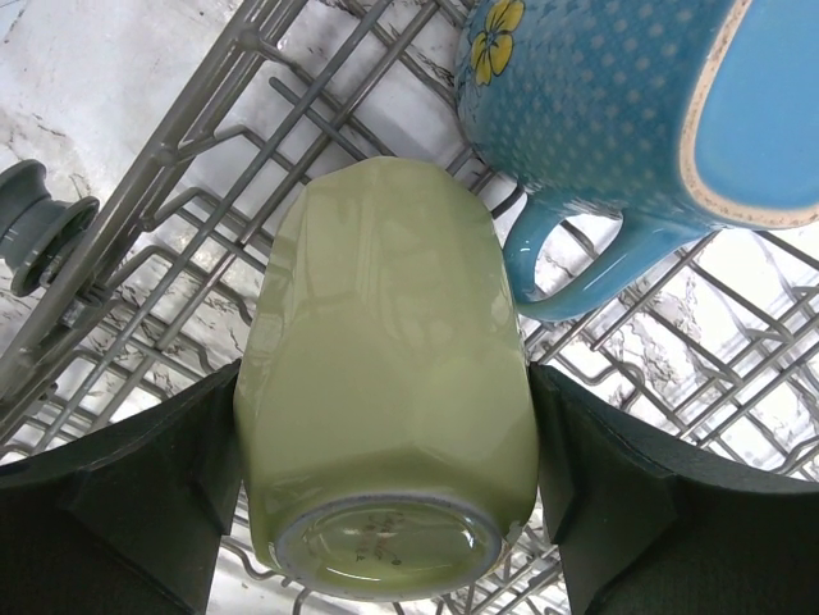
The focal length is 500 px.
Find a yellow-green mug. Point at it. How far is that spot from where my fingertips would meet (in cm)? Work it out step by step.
Where the fingertips would meet: at (391, 377), depth ≈ 14.9 cm
Yellow-green mug: at (388, 434), depth ≈ 9.4 cm
Forward = object depth - fingertip depth = 9.4 - 14.9 = -5.5 cm
Right of the fingertips ≈ 0.2 cm
Down from the fingertips ≈ 0.4 cm
Straight-line distance = √(forward² + right² + down²) = √((-5.5)² + 0.2² + 0.4²) = 5.5 cm
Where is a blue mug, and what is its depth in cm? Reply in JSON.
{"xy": [660, 114], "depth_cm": 9.3}
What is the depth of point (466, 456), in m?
0.096
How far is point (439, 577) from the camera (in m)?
0.116
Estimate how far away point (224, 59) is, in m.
0.096
